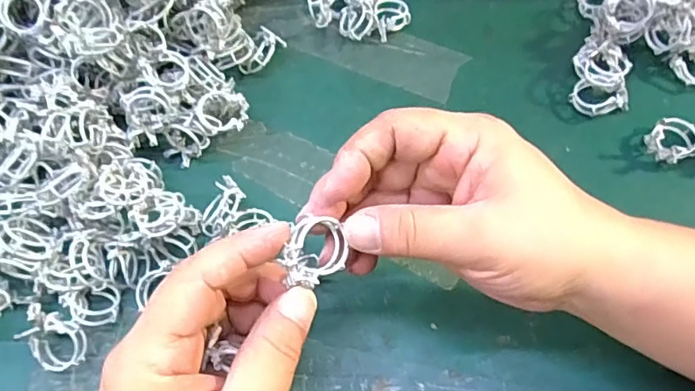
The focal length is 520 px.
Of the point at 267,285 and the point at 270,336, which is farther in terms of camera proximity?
the point at 267,285

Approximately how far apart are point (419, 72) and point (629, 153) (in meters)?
0.138

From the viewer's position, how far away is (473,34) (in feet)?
1.175

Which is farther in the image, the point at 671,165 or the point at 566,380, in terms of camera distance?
the point at 671,165

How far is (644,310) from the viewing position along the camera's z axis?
0.669ft

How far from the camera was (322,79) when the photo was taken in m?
0.350

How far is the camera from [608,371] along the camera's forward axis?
0.262 m

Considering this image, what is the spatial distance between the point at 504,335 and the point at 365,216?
11.5 centimetres

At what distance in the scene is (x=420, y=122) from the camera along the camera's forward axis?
0.206 meters

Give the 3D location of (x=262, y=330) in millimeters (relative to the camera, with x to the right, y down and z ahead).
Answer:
(-31, 50, 194)

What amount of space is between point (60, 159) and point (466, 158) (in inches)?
8.79

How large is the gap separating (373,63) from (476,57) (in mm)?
69

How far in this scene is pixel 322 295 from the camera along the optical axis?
0.285 metres

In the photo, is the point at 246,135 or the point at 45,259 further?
the point at 246,135

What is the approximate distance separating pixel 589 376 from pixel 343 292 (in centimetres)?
13.0

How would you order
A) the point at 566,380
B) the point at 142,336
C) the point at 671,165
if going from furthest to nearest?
the point at 671,165, the point at 566,380, the point at 142,336

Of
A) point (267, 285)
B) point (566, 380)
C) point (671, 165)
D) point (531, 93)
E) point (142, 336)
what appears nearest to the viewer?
point (142, 336)

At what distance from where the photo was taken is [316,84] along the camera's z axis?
0.349 metres

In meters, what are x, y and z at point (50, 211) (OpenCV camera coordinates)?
(-0.159, 0.008, 0.278)

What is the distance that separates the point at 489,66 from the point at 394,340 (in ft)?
0.626

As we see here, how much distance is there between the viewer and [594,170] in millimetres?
308

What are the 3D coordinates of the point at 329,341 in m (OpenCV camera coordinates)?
(-0.010, 0.077, 0.275)

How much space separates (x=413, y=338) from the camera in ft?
0.893
